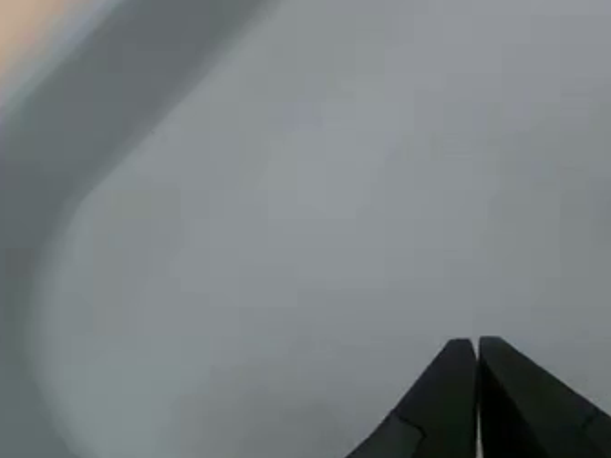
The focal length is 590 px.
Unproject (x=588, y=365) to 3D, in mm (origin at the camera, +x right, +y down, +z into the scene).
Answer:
(61, 30, 118)

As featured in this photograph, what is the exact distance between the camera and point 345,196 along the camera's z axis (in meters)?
0.137

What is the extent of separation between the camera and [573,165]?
0.125m

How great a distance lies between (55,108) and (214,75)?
3.5 centimetres

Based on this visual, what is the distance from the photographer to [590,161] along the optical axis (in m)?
0.124

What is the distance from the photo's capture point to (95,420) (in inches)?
5.68

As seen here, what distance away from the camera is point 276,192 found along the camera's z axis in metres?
0.142

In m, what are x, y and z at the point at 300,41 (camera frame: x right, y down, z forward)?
(-0.001, -0.044, 0.145)

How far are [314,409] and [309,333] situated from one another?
0.017 meters

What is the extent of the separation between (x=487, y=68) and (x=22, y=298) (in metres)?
0.118

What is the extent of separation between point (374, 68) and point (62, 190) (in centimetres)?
7.7

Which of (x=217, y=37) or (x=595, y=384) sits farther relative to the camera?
(x=217, y=37)

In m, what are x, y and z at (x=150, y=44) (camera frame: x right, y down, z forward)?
(-0.033, -0.040, 0.141)

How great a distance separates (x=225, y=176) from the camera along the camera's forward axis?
0.476 ft

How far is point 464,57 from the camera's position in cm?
13.5

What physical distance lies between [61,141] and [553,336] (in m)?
0.116

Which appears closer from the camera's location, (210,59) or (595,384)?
(595,384)

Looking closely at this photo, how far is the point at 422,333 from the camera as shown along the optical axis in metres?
0.129

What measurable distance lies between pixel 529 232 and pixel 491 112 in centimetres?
2.9

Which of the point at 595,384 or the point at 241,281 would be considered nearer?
the point at 595,384

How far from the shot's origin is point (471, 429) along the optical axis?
0.066 metres
